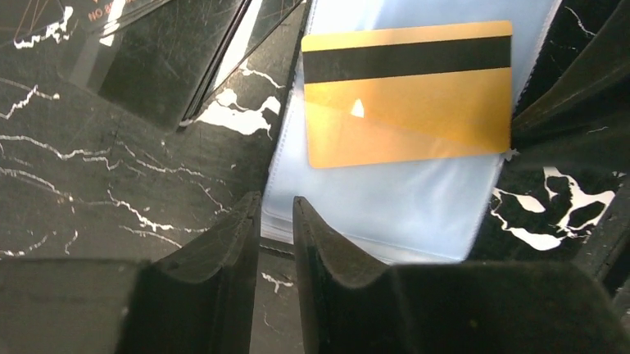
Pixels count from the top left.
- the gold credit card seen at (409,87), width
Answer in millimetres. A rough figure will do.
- 54 millimeters
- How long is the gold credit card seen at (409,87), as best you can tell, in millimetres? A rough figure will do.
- 85 millimeters
